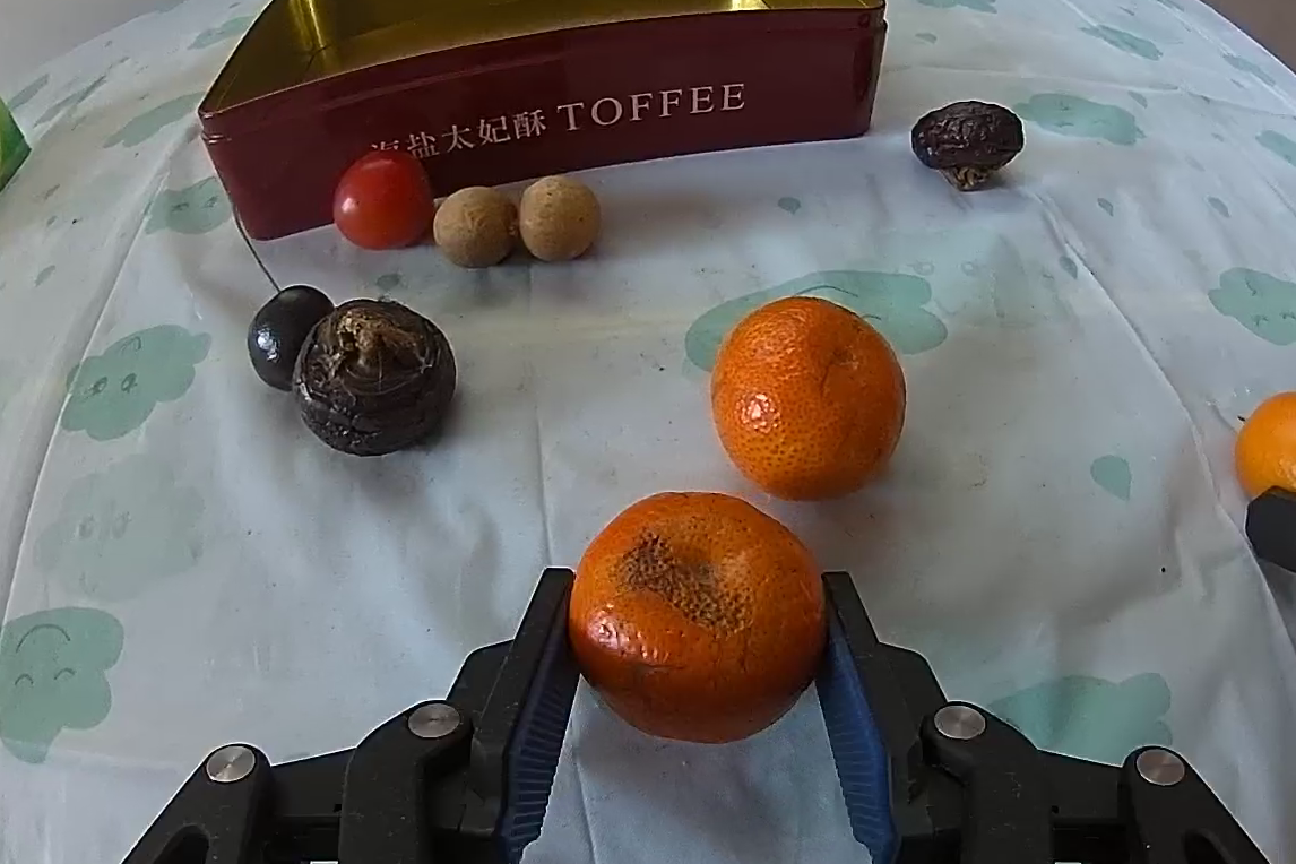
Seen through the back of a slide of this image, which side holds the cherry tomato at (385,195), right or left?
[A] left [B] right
B
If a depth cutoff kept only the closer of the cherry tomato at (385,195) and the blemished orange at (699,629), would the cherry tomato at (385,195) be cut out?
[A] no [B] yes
B
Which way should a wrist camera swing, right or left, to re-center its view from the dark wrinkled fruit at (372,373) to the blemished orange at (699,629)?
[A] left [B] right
B
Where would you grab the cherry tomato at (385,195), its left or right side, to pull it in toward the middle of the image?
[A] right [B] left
A
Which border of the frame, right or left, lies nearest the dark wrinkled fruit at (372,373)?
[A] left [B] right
A
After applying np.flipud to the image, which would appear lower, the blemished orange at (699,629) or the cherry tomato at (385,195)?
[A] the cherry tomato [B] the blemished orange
A
